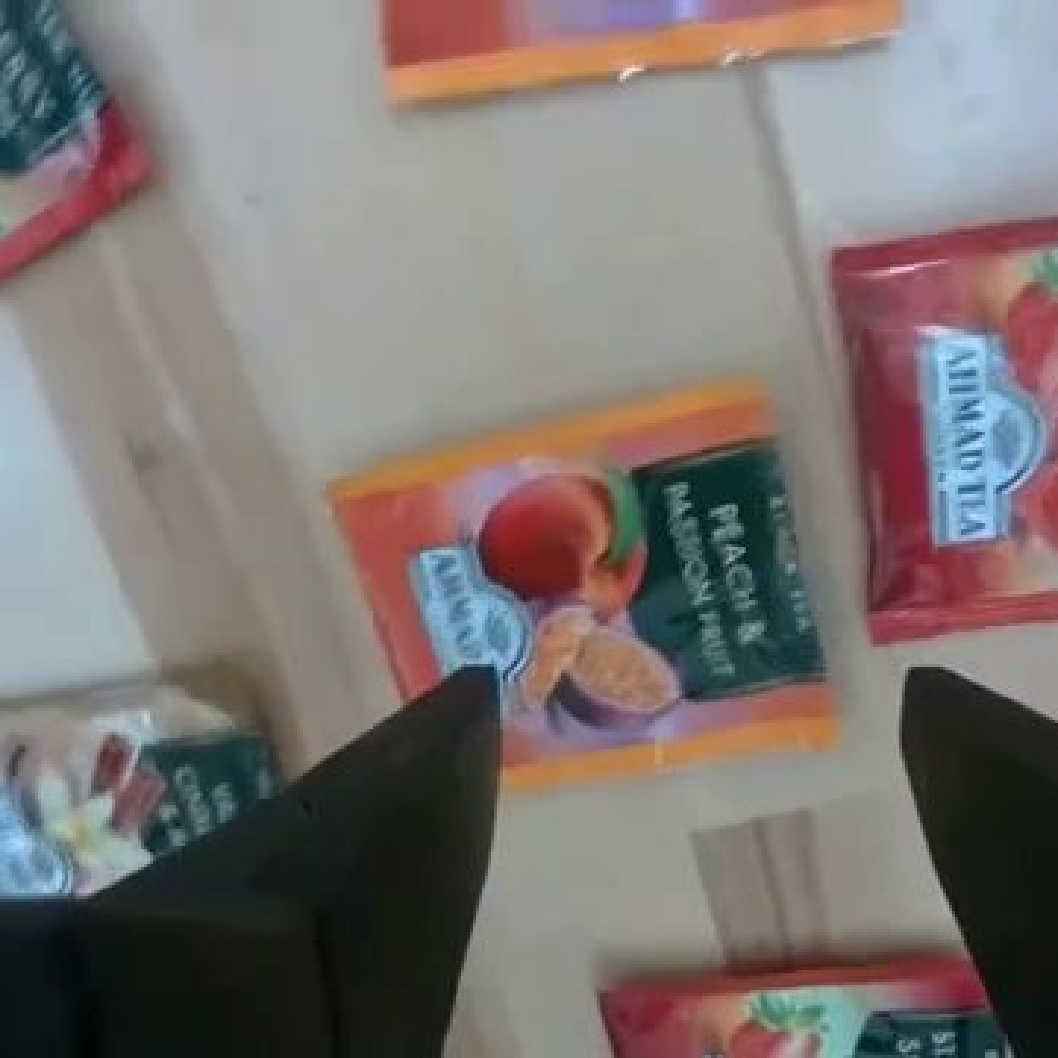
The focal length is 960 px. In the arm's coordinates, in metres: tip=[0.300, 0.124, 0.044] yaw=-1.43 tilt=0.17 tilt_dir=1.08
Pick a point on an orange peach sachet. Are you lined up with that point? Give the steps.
Orange peach sachet: pixel (583, 583)
Where the gripper would land: (716, 566)
Offset right in the image: about -0.023 m
Offset up in the image: about -0.004 m
Image right, in the arm's axes = (cos(yaw), sin(yaw)) = (cos(-1.43), sin(-1.43)) = (0.140, -0.990)
Image up, in the arm's axes = (-sin(yaw), cos(yaw)) = (0.990, 0.140)
Move = offset right * image right + offset up * image up = -0.023 * (0.140, -0.990) + (-0.004) * (0.990, 0.140) = (-0.007, 0.022) m
New position = tip + move = (0.300, 0.124) + (-0.007, 0.022) = (0.293, 0.146) m
Distance to move = sqrt((-0.007)^2 + 0.022^2) = 0.023 m
Lined up (within 0.02 m)? 0.023 >= 0.02, so no
